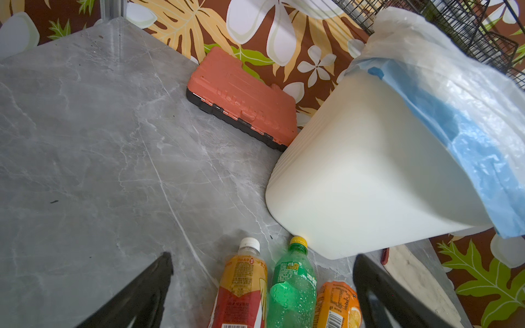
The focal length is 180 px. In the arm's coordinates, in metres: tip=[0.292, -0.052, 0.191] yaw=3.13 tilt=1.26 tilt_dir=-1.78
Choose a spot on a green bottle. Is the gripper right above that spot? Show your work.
Green bottle: at (294, 283)
Spot straight below the gripper: (175, 310)
Offset right in the picture ≈ 0.129 m
Offset up in the picture ≈ 0.027 m
Picture right, in the arm's axes = (cos(yaw), sin(yaw)) = (cos(3.13), sin(3.13)) = (-1.000, 0.012)
Picture up, in the arm's axes = (-sin(yaw), cos(yaw)) = (-0.012, -1.000)
Move = offset right × picture right + offset up × picture up = 0.129 × (-1.000, 0.012) + 0.027 × (-0.012, -1.000) = (-0.129, -0.025) m
Goal = tip + move = (0.292, -0.052) + (-0.129, -0.025) = (0.163, -0.077) m
Distance to move = √((-0.129)² + (-0.025)²) = 0.131 m
Lined up (within 0.02 m)? 0.131 ≥ 0.02, so no
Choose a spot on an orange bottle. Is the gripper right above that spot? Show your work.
Orange bottle: at (338, 310)
Spot straight below the gripper: (175, 310)
Offset right in the picture ≈ 0.199 m
Offset up in the picture ≈ 0.003 m
Picture right, in the arm's axes = (cos(yaw), sin(yaw)) = (cos(3.13), sin(3.13)) = (-1.000, 0.012)
Picture up, in the arm's axes = (-sin(yaw), cos(yaw)) = (-0.012, -1.000)
Move = offset right × picture right + offset up × picture up = 0.199 × (-1.000, 0.012) + 0.003 × (-0.012, -1.000) = (-0.199, -0.001) m
Goal = tip + move = (0.292, -0.052) + (-0.199, -0.001) = (0.093, -0.053) m
Distance to move = √((-0.199)² + (-0.001)²) = 0.199 m
Lined up (within 0.02 m)? 0.199 ≥ 0.02, so no
